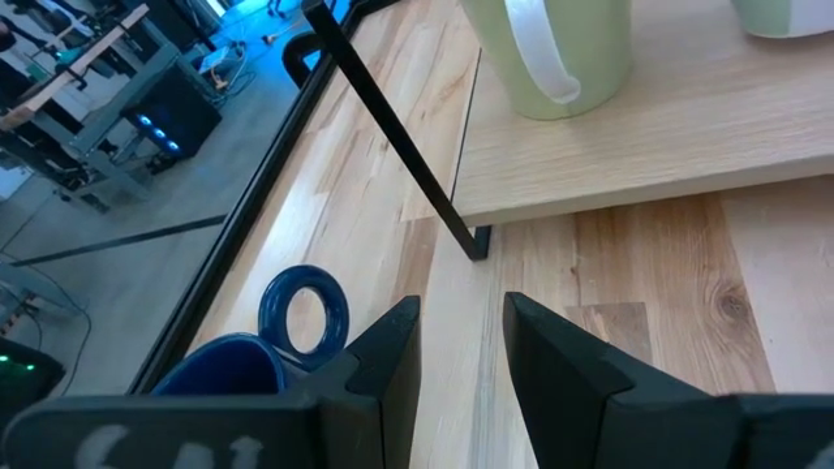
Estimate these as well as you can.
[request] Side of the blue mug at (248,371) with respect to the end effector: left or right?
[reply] left
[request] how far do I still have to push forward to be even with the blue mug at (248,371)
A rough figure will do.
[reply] 8 cm
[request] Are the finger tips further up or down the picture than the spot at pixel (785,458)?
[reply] up
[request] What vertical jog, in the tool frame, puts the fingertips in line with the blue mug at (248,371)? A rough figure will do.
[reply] down by 8 cm
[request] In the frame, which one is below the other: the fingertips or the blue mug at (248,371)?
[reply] the blue mug at (248,371)
